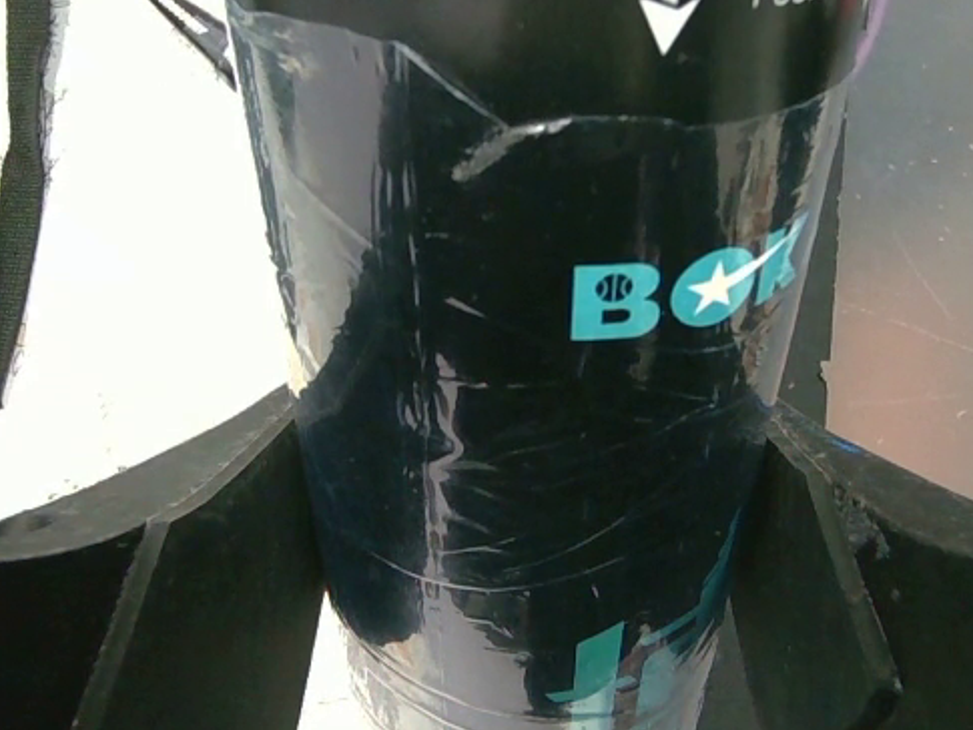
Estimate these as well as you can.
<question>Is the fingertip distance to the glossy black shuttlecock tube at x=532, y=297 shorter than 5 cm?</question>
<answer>No.</answer>
